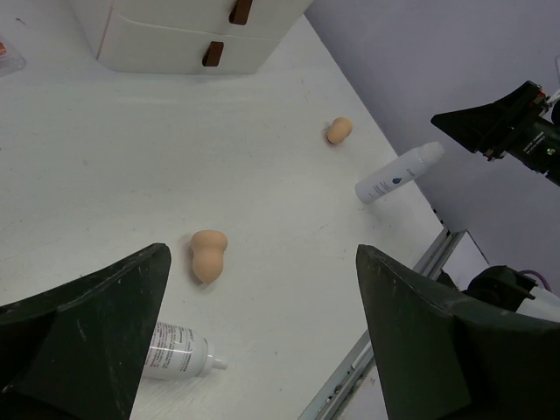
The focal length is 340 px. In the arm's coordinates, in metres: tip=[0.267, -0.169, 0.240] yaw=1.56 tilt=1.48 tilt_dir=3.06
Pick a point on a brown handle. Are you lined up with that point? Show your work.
Brown handle: at (213, 56)
Spot straight below the gripper: (125, 342)
Offset right in the image ≈ 0.017 m
Offset up in the image ≈ 0.363 m
Image right, in the arm's axes = (cos(yaw), sin(yaw)) = (cos(1.56), sin(1.56)) = (0.011, 1.000)
Image up, in the arm's axes = (-sin(yaw), cos(yaw)) = (-1.000, 0.011)
Move = offset right × image right + offset up × image up = 0.017 × (0.011, 1.000) + 0.363 × (-1.000, 0.011) = (-0.363, 0.021) m
Target = tip + move = (0.267, -0.169) + (-0.363, 0.021) = (-0.096, -0.148) m
Length of the move = √((-0.363)² + 0.021²) = 0.364 m
Lined up (within 0.02 m)? 0.364 ≥ 0.02, so no
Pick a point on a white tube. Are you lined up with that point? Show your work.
White tube: at (413, 164)
Spot straight below the gripper: (125, 342)
Offset right in the image ≈ 0.332 m
Offset up in the image ≈ 0.280 m
Image right, in the arm's axes = (cos(yaw), sin(yaw)) = (cos(1.56), sin(1.56)) = (0.011, 1.000)
Image up, in the arm's axes = (-sin(yaw), cos(yaw)) = (-1.000, 0.011)
Move = offset right × image right + offset up × image up = 0.332 × (0.011, 1.000) + 0.280 × (-1.000, 0.011) = (-0.276, 0.335) m
Target = tip + move = (0.267, -0.169) + (-0.276, 0.335) = (-0.009, 0.166) m
Length of the move = √((-0.276)² + 0.335²) = 0.434 m
Lined up (within 0.02 m)? 0.434 ≥ 0.02, so no
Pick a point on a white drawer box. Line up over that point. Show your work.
White drawer box: at (135, 35)
Spot straight below the gripper: (125, 342)
Offset right in the image ≈ -0.079 m (measured in the arm's xy plane; from this camera angle, the point appears right of the landing spot)
Offset up in the image ≈ 0.305 m
Image right, in the arm's axes = (cos(yaw), sin(yaw)) = (cos(1.56), sin(1.56)) = (0.011, 1.000)
Image up, in the arm's axes = (-sin(yaw), cos(yaw)) = (-1.000, 0.011)
Move = offset right × image right + offset up × image up = -0.079 × (0.011, 1.000) + 0.305 × (-1.000, 0.011) = (-0.306, -0.076) m
Target = tip + move = (0.267, -0.169) + (-0.306, -0.076) = (-0.039, -0.245) m
Length of the move = √((-0.306)² + (-0.076)²) = 0.315 m
Lined up already (within 0.02 m)? 0.315 ≥ 0.02, so no
